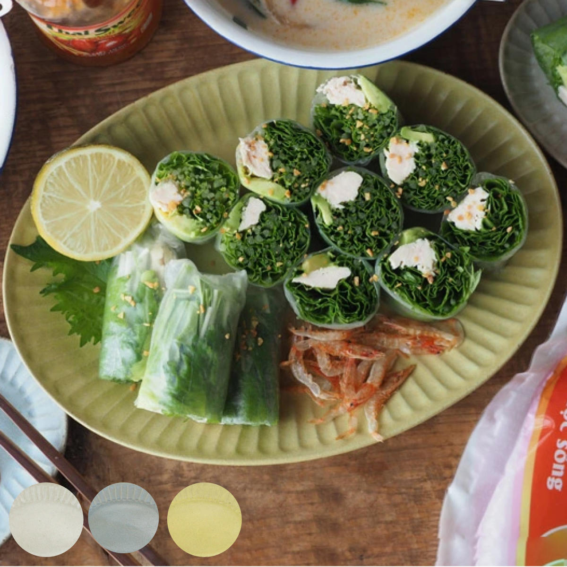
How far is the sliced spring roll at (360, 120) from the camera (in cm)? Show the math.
Edges: (358, 74), (358, 165)
Real size ~ 4.6 cm
Size in pixels = 165 - 74 = 91 px
Focal length ~ 1140 px
Distance = focal length * real size / size in pixels = 1140 * 4.6 / 91 = 57.6 cm
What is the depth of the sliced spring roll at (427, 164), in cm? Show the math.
Edges: (380, 168), (475, 168)
Real size ~ 4.8 cm
Size in pixels = 475 - 380 = 95 px
Distance = focal length * real size / size in pixels = 1140 * 4.8 / 95 = 57.6 cm
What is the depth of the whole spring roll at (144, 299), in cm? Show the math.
Edges: (161, 224), (105, 380)
Real size ~ 8.6 cm
Size in pixels = sqrt((161 - 105)**2 + (380 - 224)**2) = 166 px
Distance = focal length * real size / size in pixels = 1140 * 8.6 / 166 = 59.1 cm
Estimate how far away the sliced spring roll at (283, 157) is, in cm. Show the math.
Edges: (235, 162), (331, 162)
Real size ~ 4.9 cm
Size in pixels = 331 - 235 = 96 px
Distance = focal length * real size / size in pixels = 1140 * 4.9 / 96 = 58.2 cm
